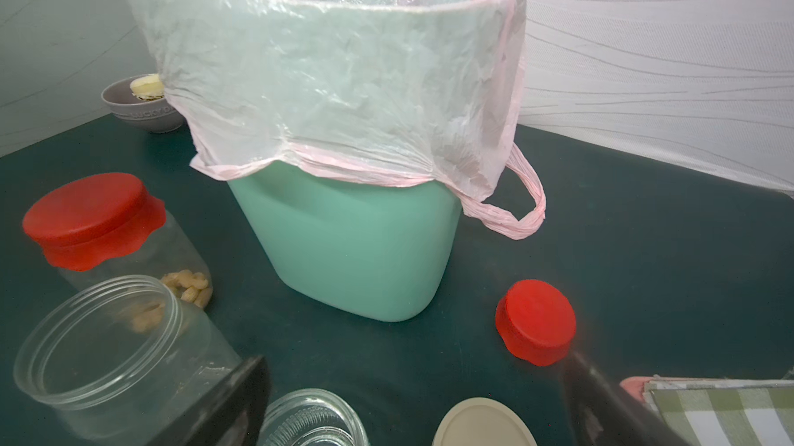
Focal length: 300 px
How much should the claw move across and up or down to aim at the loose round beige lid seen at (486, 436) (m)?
Shift 0.055 meters to the right and 0.162 meters down.
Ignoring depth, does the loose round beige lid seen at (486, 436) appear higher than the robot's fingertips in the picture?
No.
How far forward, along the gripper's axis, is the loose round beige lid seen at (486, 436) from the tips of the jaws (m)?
Something like 0.066 meters.
